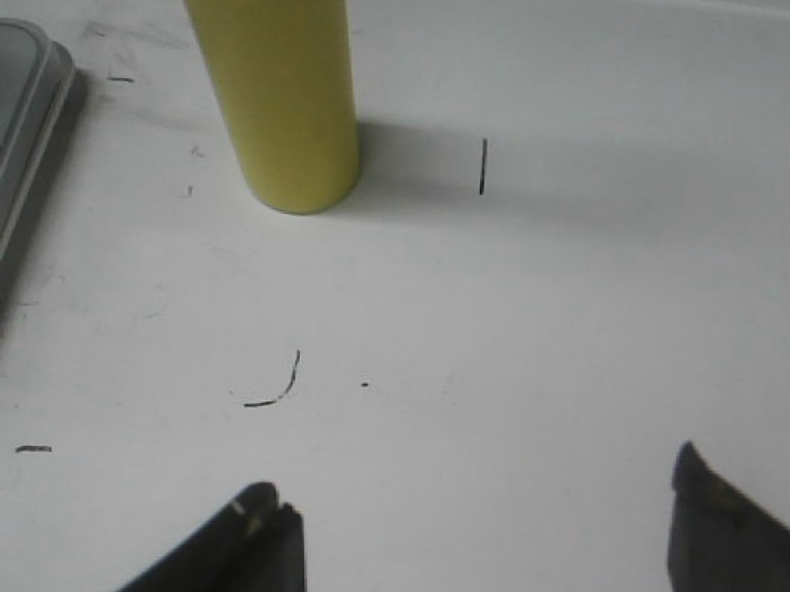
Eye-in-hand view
Query: The bottle near [276, 56], left of the hand or right of it? Tell me briefly.
Result: Going by the photo, left.
Query: How much distance separates the camera from the bottle near [276, 56], in m? No need to be exact. Tell me briefly.
Result: Around 0.29 m.
